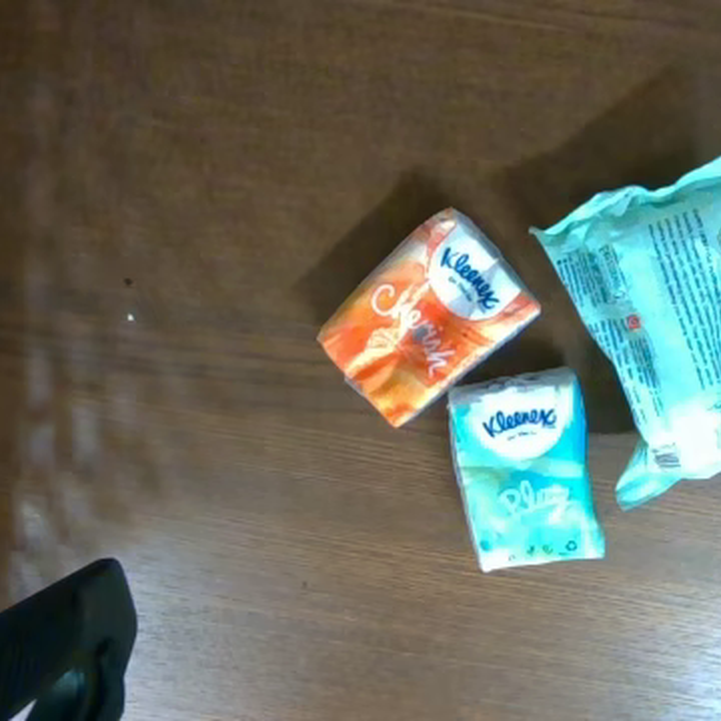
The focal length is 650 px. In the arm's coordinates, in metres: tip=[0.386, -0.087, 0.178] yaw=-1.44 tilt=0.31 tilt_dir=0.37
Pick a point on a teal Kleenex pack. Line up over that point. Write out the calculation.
Teal Kleenex pack: at (517, 417)
Going straight down, the gripper lands at: (488, 383)
Offset right in the image ≈ 0.011 m
Offset up in the image ≈ -0.013 m
Image right, in the arm's axes = (cos(yaw), sin(yaw)) = (cos(-1.44), sin(-1.44)) = (0.130, -0.991)
Image up, in the arm's axes = (-sin(yaw), cos(yaw)) = (0.991, 0.130)
Move = offset right × image right + offset up × image up = 0.011 × (0.130, -0.991) + (-0.013) × (0.991, 0.130) = (-0.011, -0.013) m
Target = tip + move = (0.386, -0.087) + (-0.011, -0.013) = (0.375, -0.100) m
Length of the move = √((-0.011)² + (-0.013)²) = 0.017 m
Lined up before moving (within 0.02 m)? 0.017 < 0.02, so yes
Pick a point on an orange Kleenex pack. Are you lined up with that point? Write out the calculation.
Orange Kleenex pack: at (441, 303)
Going straight down, the gripper lands at: (488, 383)
Offset right in the image ≈ -0.018 m
Offset up in the image ≈ 0.031 m
Image right, in the arm's axes = (cos(yaw), sin(yaw)) = (cos(-1.44), sin(-1.44)) = (0.130, -0.991)
Image up, in the arm's axes = (-sin(yaw), cos(yaw)) = (0.991, 0.130)
Move = offset right × image right + offset up × image up = -0.018 × (0.130, -0.991) + 0.031 × (0.991, 0.130) = (0.028, 0.022) m
Target = tip + move = (0.386, -0.087) + (0.028, 0.022) = (0.414, -0.065) m
Length of the move = √(0.028² + 0.022²) = 0.036 m
Lined up (within 0.02 m)? 0.036 ≥ 0.02, so no
